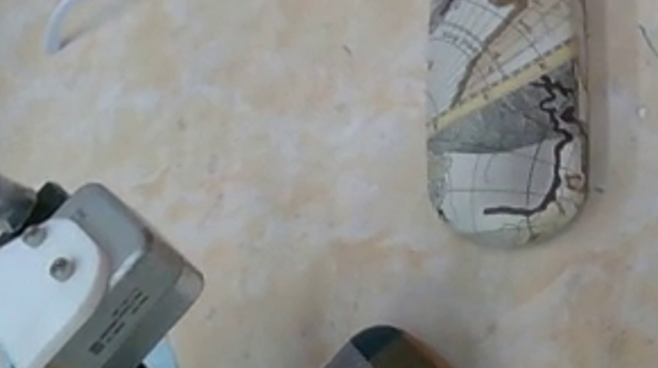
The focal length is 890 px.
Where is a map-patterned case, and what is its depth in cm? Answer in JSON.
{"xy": [505, 21], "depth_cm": 34.0}
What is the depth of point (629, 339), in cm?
32.4
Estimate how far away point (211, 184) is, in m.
0.449
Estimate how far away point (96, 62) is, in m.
0.524
